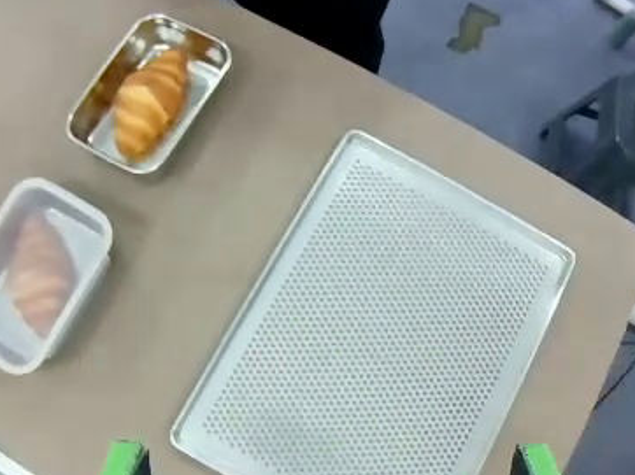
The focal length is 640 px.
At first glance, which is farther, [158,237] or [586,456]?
[586,456]

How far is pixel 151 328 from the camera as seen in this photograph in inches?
26.17

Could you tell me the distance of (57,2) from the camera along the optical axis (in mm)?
766

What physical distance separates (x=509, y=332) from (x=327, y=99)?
34.5cm

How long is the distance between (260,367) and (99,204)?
0.261 m

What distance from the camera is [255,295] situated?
26.71 inches

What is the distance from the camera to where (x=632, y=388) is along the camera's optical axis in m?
1.570

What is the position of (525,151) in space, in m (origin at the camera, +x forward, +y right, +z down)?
(1.751, 0.595, -0.251)

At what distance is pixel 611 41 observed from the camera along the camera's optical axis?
1.856m

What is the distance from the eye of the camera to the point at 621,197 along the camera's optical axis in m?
1.623

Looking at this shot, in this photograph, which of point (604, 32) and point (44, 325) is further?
point (604, 32)

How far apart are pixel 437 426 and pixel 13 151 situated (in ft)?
1.933

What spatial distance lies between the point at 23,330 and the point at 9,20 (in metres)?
0.418

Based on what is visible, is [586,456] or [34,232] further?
[586,456]

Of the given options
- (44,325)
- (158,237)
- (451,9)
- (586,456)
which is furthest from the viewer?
(451,9)

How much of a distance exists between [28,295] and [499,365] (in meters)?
0.516

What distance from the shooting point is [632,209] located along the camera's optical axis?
1658 millimetres

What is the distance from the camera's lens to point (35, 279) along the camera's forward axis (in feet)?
2.050

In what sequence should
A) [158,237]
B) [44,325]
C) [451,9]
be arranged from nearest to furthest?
[44,325] → [158,237] → [451,9]

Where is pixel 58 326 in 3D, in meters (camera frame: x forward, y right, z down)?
(0.598, -0.260, 0.087)

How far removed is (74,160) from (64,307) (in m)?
0.183

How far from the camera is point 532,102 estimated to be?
1798 mm

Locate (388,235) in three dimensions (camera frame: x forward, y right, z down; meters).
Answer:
(0.707, 0.079, -0.002)
